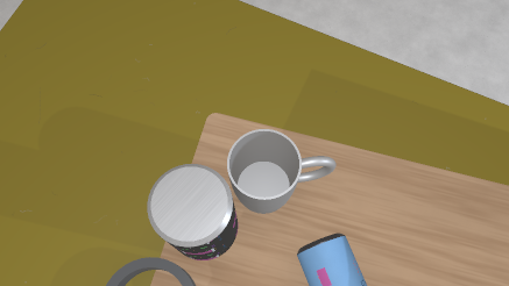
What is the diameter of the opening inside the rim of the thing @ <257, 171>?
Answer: 6.6cm
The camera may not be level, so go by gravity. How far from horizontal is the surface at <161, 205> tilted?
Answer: 0°
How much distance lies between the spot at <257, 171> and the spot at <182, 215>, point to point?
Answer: 14.0cm
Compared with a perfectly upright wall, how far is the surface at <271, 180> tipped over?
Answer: 90°
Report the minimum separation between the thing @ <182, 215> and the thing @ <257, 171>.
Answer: 0.6cm
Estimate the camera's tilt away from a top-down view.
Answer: 21°
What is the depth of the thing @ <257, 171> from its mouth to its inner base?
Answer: 7.7cm
